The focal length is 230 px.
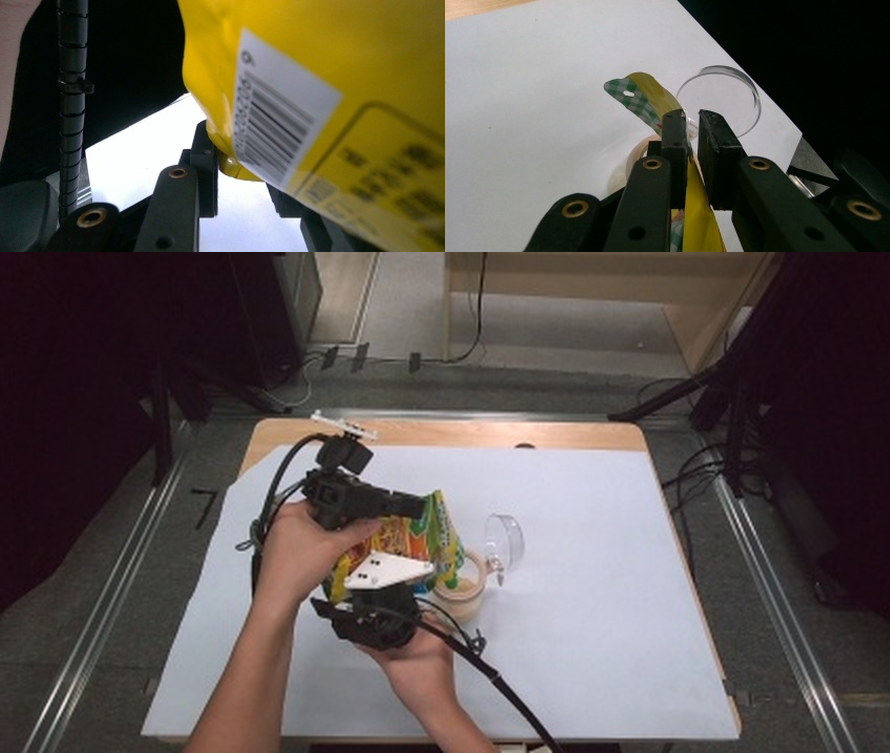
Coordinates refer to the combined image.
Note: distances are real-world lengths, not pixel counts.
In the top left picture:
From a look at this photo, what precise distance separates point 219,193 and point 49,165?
1.205m

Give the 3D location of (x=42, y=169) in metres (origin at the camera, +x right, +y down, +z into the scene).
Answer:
(-0.867, 0.212, 1.093)

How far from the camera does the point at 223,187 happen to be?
9.30 inches

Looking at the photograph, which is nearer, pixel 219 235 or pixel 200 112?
pixel 219 235

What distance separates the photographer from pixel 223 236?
0.663 ft

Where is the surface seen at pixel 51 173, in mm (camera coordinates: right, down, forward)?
(-844, 238, 1122)

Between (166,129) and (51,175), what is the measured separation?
115.6 cm

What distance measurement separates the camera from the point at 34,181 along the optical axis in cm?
22.1

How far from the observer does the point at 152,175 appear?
268mm

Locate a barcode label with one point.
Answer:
[284, 121]

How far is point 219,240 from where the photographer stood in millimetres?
201

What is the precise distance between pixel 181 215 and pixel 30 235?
7.74 inches

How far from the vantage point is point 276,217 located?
0.204 meters

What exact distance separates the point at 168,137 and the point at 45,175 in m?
1.157

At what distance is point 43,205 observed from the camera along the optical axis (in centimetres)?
20.0

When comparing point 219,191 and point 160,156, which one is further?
point 160,156

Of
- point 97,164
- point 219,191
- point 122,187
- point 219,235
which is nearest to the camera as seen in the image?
point 219,235

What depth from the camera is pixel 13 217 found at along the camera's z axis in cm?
19.1
